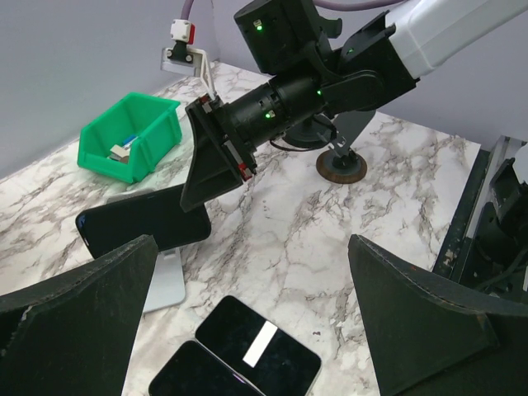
The dark phone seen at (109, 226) would end up on which side, right or left, if the picture were turned through 360°?
=> left
Someone facing the camera is told to glance toward the dark phone. With 12 o'clock straight ahead, should they glance nearer 9 o'clock or 3 o'clock?
=> 3 o'clock
